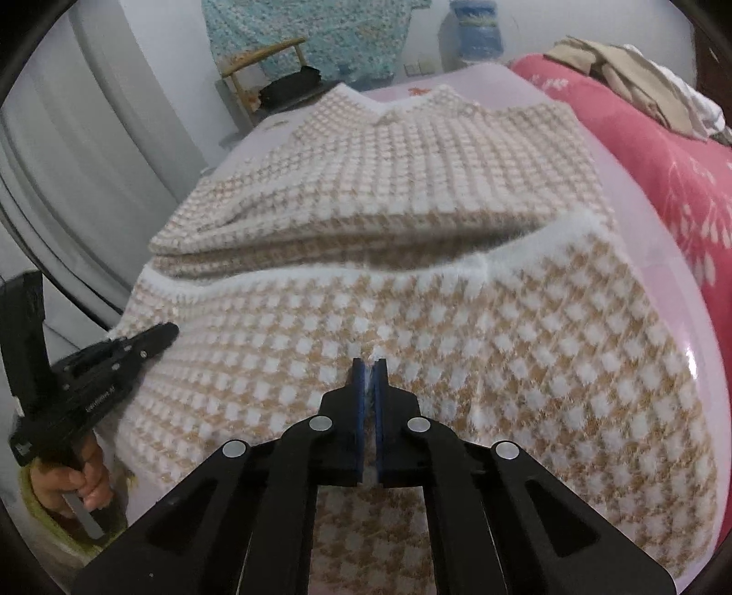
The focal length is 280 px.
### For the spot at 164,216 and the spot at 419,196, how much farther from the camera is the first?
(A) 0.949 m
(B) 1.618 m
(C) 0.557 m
A

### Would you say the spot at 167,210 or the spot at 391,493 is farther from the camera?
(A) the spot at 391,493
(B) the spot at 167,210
B

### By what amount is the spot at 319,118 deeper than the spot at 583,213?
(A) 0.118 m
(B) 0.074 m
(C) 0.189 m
C

